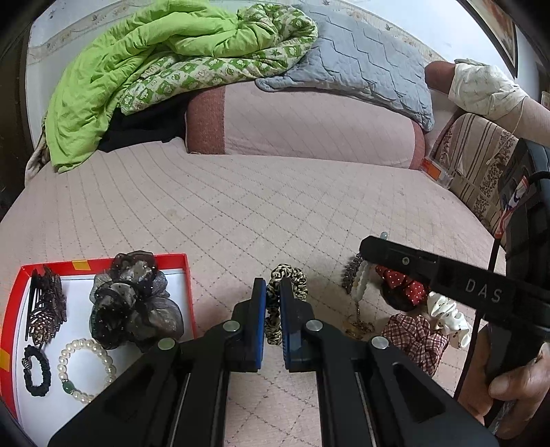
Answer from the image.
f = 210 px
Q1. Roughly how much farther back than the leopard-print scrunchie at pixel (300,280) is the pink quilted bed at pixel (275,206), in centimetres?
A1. 17.8cm.

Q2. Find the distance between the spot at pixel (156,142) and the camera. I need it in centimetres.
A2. 44.7cm.

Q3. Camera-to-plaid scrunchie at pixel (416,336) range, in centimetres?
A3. 15.6cm.

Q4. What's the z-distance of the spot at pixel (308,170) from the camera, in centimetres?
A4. 44.0cm.

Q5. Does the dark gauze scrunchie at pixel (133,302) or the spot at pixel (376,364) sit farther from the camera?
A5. The dark gauze scrunchie at pixel (133,302).

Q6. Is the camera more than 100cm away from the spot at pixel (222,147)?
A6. Nope.

